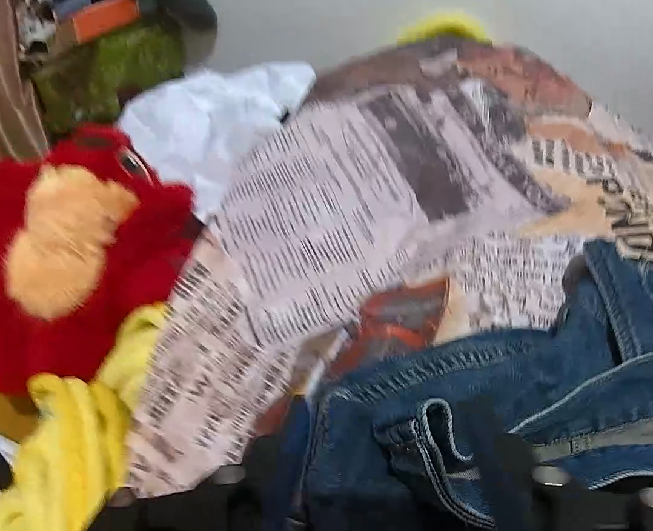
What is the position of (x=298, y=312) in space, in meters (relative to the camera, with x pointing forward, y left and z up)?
(0.263, 0.020, -0.033)

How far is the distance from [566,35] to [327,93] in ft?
3.457

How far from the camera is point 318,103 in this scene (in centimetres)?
40.6

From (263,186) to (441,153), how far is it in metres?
0.180

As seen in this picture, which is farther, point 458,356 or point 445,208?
point 445,208

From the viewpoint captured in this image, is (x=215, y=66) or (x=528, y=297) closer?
(x=528, y=297)

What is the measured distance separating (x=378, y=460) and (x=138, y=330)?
0.238 m

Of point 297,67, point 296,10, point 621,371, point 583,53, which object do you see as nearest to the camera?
point 621,371

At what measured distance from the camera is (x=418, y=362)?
20.3 centimetres

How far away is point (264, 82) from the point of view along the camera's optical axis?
619mm

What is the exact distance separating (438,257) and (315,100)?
0.259 m

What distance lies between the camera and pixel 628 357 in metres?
0.164

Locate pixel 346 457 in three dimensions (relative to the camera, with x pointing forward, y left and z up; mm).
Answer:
(162, -7, -92)

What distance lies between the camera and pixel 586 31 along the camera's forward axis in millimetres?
831

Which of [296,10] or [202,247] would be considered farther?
[296,10]

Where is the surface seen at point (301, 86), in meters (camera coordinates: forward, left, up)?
(0.599, 0.053, 0.312)

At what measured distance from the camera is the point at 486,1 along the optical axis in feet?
2.959

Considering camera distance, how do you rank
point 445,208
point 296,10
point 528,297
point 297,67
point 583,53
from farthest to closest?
point 296,10 → point 583,53 → point 297,67 → point 445,208 → point 528,297

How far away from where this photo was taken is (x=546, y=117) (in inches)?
14.89

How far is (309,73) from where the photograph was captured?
64.2 centimetres

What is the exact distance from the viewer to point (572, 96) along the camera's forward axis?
0.402 m

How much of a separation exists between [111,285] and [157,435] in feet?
0.526

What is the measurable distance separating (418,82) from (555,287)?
1.000ft
